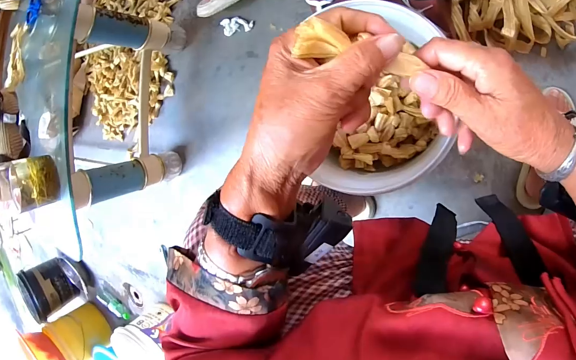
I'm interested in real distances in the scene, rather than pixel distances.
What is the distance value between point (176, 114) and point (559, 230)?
2.839ft

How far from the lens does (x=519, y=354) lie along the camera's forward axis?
128 mm

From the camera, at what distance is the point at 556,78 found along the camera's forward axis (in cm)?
46.3

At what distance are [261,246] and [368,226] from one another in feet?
0.703

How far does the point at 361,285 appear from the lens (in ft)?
1.109

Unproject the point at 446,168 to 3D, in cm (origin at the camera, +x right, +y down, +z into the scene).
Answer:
(31.0, -2.3, 58.2)

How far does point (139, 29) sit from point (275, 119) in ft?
2.164

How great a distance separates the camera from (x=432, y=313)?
0.181 metres

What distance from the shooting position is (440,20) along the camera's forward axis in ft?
1.299

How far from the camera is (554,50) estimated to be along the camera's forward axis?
451 mm

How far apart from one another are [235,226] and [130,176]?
1.910 feet

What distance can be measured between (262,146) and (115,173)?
602mm

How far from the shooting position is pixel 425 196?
0.634 metres

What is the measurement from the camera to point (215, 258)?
226 millimetres

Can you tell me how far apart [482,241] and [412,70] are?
0.718ft

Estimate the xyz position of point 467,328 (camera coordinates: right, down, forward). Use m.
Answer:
(0.108, 0.097, 0.168)

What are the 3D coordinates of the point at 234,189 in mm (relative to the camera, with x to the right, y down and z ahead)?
(-34, 6, 205)

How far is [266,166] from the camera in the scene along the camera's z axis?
19.4 centimetres
